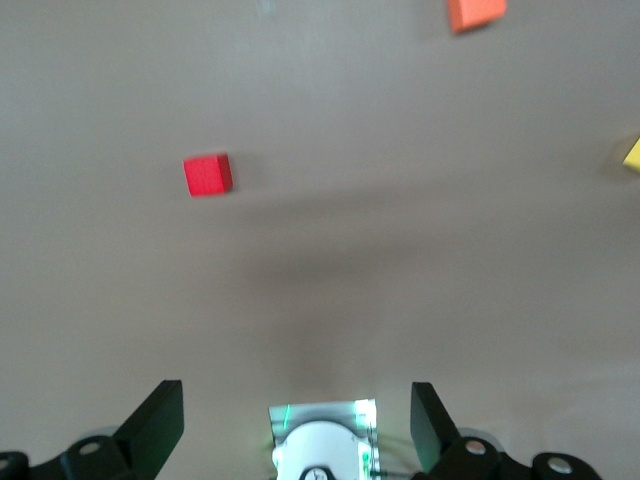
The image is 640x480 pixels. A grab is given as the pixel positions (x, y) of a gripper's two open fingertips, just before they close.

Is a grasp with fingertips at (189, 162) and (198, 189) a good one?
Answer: No

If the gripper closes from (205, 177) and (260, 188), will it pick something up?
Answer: No

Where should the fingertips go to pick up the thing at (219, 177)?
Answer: [[208, 147], [216, 198]]

